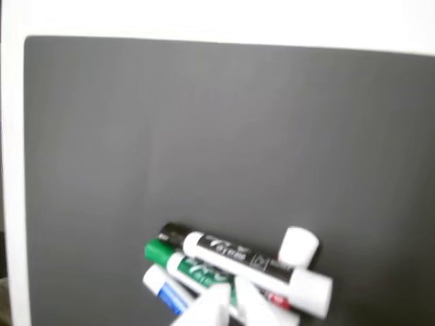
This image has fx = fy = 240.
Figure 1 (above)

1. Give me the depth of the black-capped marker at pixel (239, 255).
15 centimetres.
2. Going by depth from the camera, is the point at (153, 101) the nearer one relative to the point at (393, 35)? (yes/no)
no
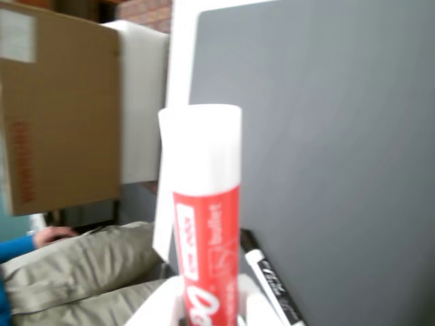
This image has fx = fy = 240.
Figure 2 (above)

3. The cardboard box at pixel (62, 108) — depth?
Close to 55 centimetres.
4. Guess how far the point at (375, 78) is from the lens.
17 centimetres.
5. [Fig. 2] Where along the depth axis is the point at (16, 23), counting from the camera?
45 centimetres.
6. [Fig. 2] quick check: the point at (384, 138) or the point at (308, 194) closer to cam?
The point at (384, 138) is in front.
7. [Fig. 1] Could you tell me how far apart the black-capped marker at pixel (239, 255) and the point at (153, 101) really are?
I get 13 centimetres.
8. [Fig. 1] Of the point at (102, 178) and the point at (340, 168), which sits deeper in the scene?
I think the point at (102, 178).
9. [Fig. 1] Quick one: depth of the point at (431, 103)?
Roughly 11 centimetres.
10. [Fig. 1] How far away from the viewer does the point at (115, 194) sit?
About 22 centimetres from the camera.
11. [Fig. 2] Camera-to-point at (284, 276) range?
I'd estimate 25 centimetres.
